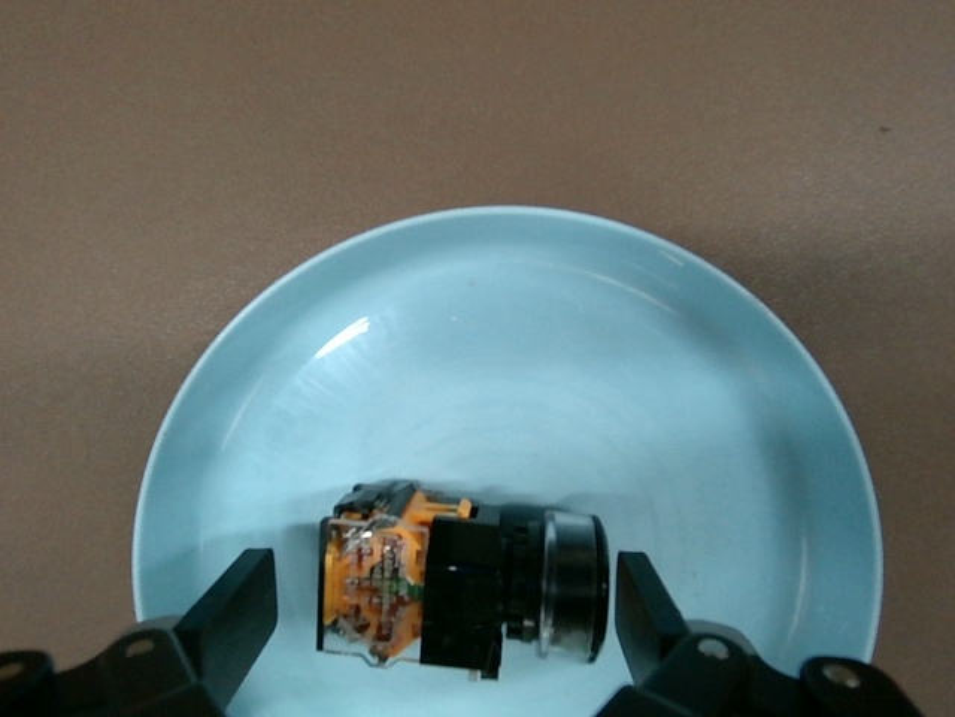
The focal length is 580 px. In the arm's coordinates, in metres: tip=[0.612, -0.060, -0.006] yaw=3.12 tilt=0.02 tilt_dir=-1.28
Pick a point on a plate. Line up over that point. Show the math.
Plate: pixel (499, 354)
Going straight down, the gripper lands at: (446, 583)
Offset right in the picture ≈ 0.017 m
Offset up in the picture ≈ 0.065 m
Picture right, in the arm's axes = (cos(yaw), sin(yaw)) = (cos(3.12), sin(3.12)) = (-1.000, 0.022)
Picture up, in the arm's axes = (-sin(yaw), cos(yaw)) = (-0.022, -1.000)
Move = offset right * picture right + offset up * picture up = 0.017 * (-1.000, 0.022) + 0.065 * (-0.022, -1.000) = (-0.018, -0.065) m
New position = tip + move = (0.612, -0.060) + (-0.018, -0.065) = (0.594, -0.125) m
Distance to move = sqrt((-0.018)^2 + (-0.065)^2) = 0.067 m
Lined up already (within 0.02 m)? 0.067 >= 0.02, so no
